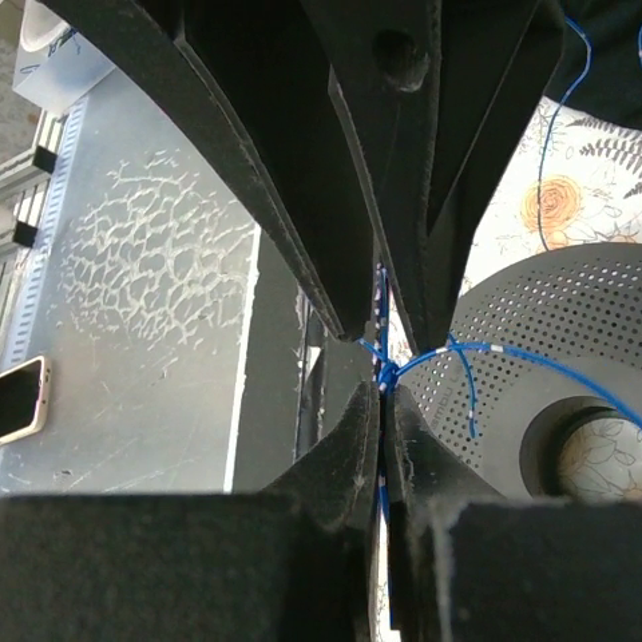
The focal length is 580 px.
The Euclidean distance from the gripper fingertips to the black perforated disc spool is 15.4 cm.
